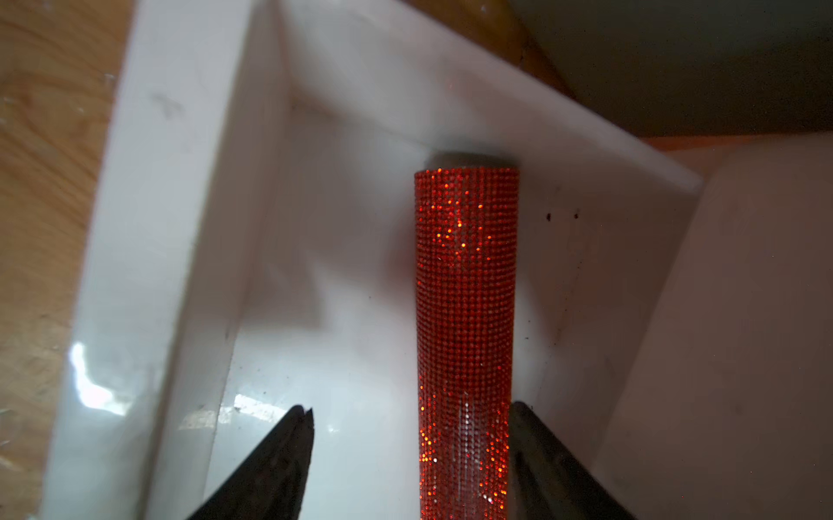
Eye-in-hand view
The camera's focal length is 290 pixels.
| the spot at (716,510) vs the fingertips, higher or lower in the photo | Lower |
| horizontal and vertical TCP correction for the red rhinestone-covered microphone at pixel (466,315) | Right 2 centimeters; up 2 centimeters |
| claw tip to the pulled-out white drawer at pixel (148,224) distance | 9 centimeters |
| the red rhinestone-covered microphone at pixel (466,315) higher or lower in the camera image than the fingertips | Higher |
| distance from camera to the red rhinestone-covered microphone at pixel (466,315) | 11 centimeters |
